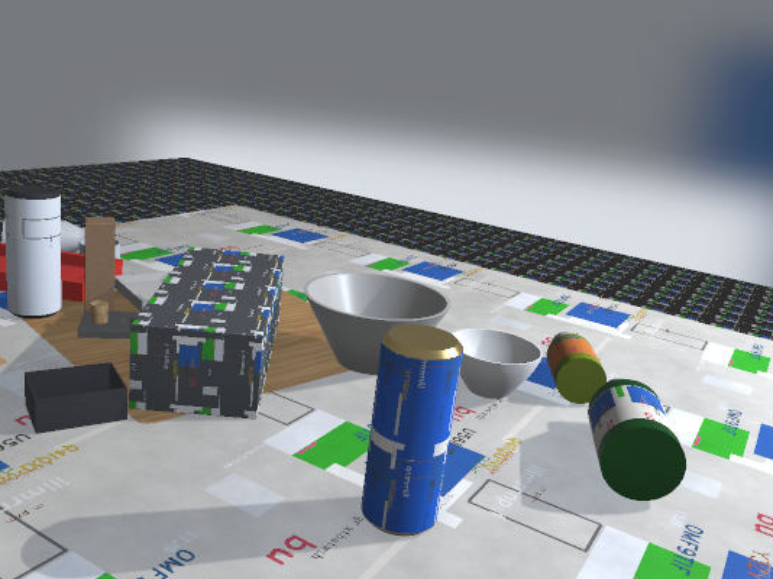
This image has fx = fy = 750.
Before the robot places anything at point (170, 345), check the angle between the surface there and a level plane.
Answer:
About 90 degrees
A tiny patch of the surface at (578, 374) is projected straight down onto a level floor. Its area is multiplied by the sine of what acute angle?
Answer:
About 0 degrees
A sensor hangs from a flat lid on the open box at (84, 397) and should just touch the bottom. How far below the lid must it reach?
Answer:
About 2.6cm
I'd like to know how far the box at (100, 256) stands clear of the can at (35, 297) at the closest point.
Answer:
About 2.4cm
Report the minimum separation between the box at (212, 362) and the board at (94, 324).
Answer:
About 2.1cm
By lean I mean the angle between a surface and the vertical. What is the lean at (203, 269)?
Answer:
About 90 degrees
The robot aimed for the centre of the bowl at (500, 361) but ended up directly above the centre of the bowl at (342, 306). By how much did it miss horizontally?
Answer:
About 12.5cm
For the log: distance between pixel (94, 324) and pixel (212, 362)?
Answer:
About 21.8cm
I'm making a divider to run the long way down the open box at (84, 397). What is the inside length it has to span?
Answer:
About 6.5cm
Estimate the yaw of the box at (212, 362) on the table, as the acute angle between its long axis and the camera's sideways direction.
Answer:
About 86 degrees
